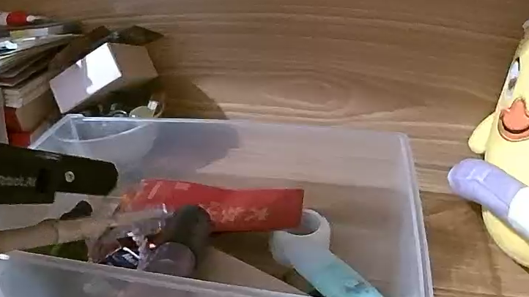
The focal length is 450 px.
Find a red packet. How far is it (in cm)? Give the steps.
Pixel: (272, 208)
Endpoints: (121, 201), (301, 213)
Apparent size = sqrt((301 - 121)**2 + (213 - 201)**2) = 180 px
Real size ~ 12.6 cm
Distance from the camera = focal length * real size / apparent size = 450 * 12.6 / 180 = 31.5 cm
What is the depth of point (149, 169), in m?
0.351
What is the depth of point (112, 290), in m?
0.203
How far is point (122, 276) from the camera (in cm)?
19.4
